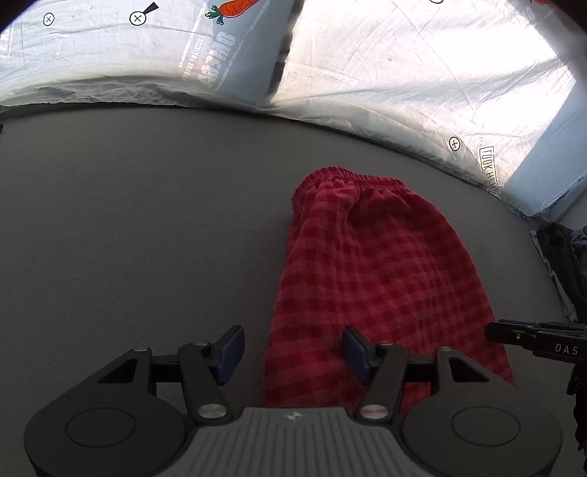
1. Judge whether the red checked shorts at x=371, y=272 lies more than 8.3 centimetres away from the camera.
yep
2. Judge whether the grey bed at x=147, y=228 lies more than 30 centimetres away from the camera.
nope
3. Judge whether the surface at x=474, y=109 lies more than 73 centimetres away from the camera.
nope
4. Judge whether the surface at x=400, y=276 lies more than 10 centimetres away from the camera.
yep
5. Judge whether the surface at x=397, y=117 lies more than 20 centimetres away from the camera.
yep
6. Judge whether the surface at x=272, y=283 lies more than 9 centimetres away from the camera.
yep
